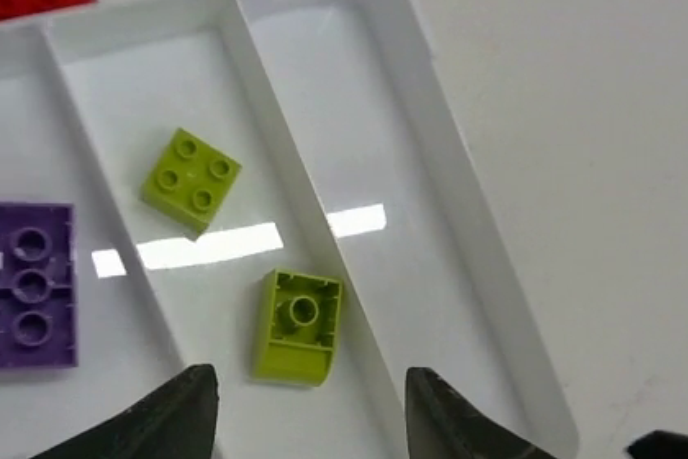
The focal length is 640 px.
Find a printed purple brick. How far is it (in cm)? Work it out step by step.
Location: (30, 235)
Edge pixels: (29, 203), (32, 367)
Apparent size = √((32 − 29)² + (367 − 203)²) = 164 px
Physical size ≈ 6.2 cm
Distance from the camera = focal length × physical size / apparent size = 640 × 6.2 / 164 = 24.2 cm
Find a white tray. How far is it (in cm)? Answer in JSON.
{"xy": [298, 68], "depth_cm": 31.4}
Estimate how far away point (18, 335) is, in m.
0.237
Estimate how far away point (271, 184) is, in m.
0.302
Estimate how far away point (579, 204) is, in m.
0.377
